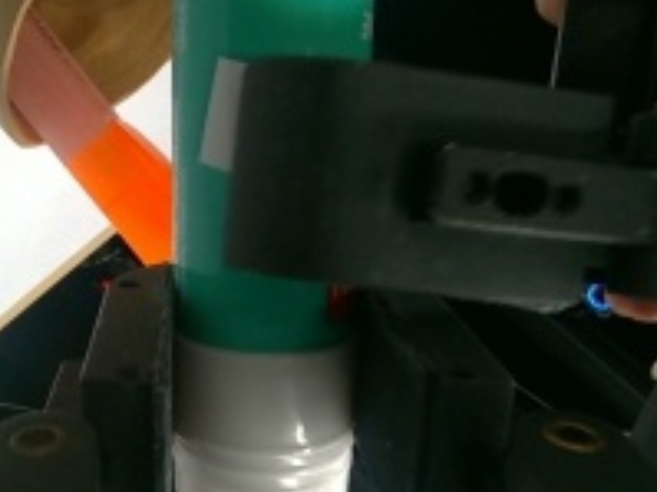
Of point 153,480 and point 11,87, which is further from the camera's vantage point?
point 11,87

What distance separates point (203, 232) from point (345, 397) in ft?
0.09

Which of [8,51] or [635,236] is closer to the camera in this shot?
[635,236]

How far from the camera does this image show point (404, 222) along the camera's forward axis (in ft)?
0.25

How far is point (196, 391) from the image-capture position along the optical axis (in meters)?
0.09

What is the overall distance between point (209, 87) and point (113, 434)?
0.04 meters

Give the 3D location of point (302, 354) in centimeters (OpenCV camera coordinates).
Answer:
(-0.3, 1.4, 9.0)

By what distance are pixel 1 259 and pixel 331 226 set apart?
37.2 cm

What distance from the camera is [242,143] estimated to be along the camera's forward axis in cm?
7.7

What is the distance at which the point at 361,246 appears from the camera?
0.07 m

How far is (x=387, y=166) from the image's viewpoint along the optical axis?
74 mm

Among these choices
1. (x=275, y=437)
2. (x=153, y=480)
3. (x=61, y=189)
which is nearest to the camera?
(x=153, y=480)

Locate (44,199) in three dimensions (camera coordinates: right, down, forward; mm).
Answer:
(-162, -27, 392)

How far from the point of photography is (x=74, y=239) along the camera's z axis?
48.3cm

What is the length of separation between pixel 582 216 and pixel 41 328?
6.068 ft

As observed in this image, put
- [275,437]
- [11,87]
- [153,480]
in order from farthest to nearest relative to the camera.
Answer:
[11,87] → [275,437] → [153,480]

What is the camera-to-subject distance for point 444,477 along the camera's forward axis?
7.3cm

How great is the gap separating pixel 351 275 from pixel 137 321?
2.7 centimetres

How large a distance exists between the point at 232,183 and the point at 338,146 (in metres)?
0.01

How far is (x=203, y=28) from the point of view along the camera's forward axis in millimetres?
81

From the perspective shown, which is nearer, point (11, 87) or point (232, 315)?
point (232, 315)

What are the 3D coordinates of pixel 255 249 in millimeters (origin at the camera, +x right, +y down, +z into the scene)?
(-8, 0, 75)

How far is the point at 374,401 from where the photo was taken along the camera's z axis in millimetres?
88
